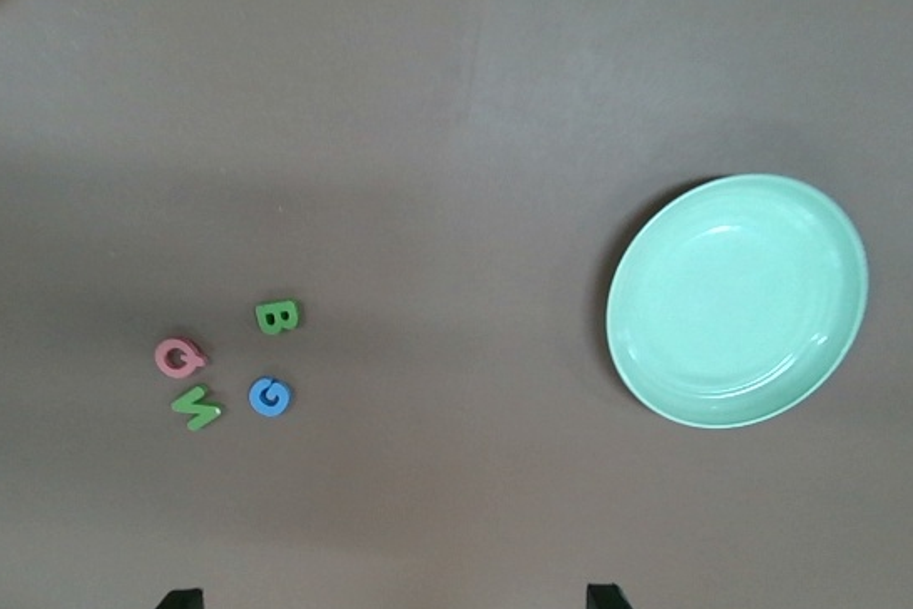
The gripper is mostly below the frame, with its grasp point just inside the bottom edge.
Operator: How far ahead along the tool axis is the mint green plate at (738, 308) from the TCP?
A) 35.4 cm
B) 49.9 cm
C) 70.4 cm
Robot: A
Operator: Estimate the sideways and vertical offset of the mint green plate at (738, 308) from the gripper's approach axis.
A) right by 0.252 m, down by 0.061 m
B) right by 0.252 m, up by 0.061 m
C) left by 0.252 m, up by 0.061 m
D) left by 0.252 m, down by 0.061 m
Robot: B
